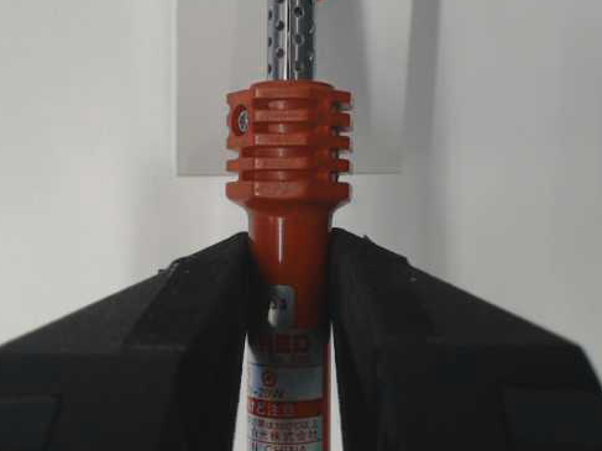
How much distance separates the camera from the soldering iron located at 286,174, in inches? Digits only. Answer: 5.8
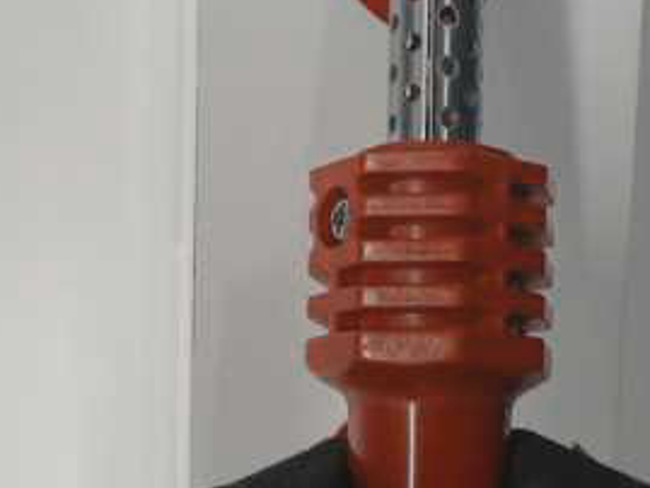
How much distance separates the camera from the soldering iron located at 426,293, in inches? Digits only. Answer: 5.8
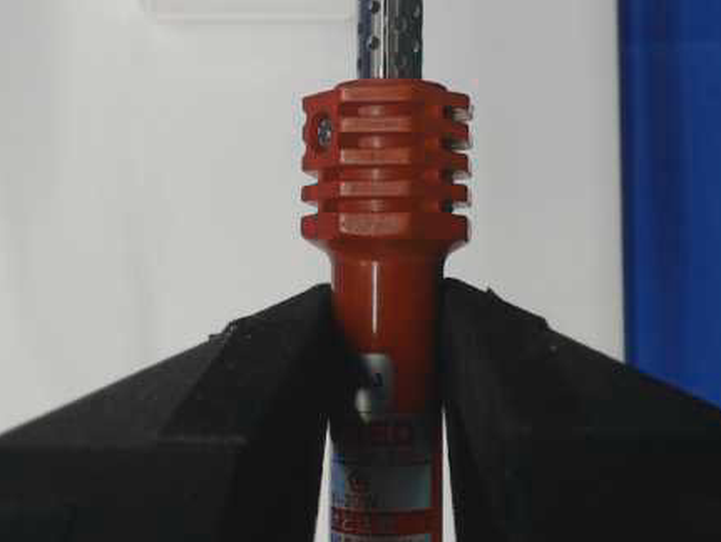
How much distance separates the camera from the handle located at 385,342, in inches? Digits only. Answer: 5.9
